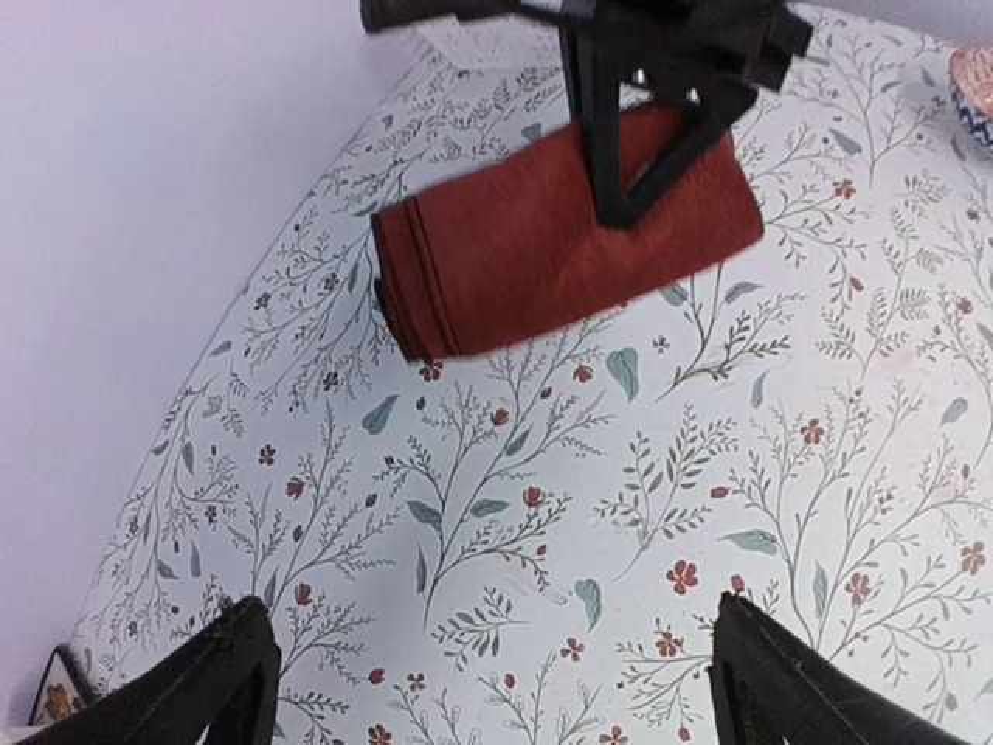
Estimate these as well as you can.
(1) How far do the arm's fingertips sit from the towel at (x=498, y=256)?
Solution: Approx. 12.6cm
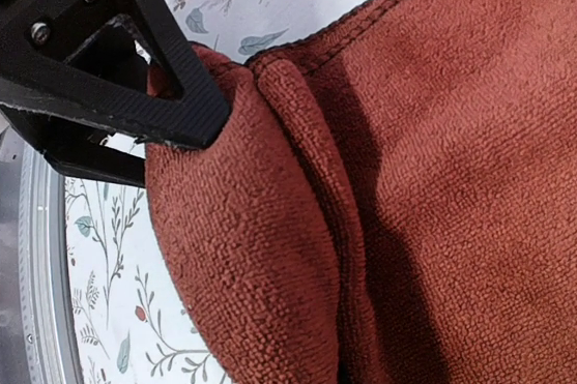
(2) How far do the arm's fingertips sit from the towel at (x=404, y=212)?
Solution: Approx. 5.4cm
